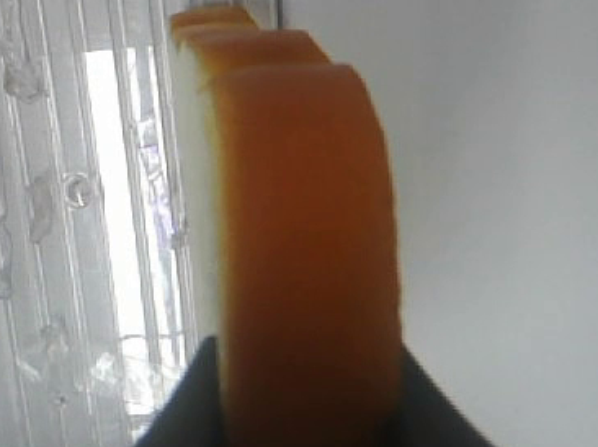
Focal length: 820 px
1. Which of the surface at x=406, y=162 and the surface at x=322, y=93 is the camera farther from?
the surface at x=406, y=162
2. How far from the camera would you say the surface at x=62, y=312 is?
24.3 cm
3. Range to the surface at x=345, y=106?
8.7 cm
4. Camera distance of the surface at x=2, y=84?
22.4 cm
